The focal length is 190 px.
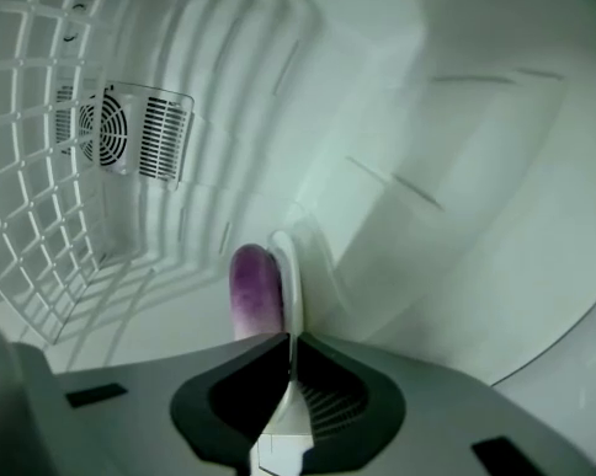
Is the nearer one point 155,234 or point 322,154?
point 322,154

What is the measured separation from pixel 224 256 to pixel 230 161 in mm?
139

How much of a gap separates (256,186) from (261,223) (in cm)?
5.0

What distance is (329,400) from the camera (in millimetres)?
74

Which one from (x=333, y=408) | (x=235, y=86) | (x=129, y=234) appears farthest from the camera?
(x=129, y=234)

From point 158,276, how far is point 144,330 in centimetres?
8.5

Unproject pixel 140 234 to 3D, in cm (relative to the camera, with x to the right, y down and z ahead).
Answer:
(-22.9, -0.8, 22.5)

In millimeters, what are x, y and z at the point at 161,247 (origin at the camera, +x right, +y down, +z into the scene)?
(-204, 13, 243)

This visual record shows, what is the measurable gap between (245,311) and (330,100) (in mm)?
211

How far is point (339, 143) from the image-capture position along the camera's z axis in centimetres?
17.6

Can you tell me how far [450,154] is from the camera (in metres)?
0.069

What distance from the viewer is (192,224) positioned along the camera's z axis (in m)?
0.229

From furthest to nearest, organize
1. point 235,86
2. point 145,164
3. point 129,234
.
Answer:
1. point 129,234
2. point 145,164
3. point 235,86

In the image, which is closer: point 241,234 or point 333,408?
point 333,408

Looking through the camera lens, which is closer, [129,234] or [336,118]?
[336,118]

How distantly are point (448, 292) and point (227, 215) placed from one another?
0.231m

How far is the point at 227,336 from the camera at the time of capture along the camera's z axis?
0.213m

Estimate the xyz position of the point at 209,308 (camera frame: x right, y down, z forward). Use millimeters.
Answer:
(-123, 97, 235)

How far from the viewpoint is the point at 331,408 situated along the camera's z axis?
7.2 centimetres

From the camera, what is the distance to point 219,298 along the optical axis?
25.2 centimetres

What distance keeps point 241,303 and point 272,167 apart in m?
0.144

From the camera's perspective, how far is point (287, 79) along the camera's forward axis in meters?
0.146

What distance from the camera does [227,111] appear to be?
0.159 metres
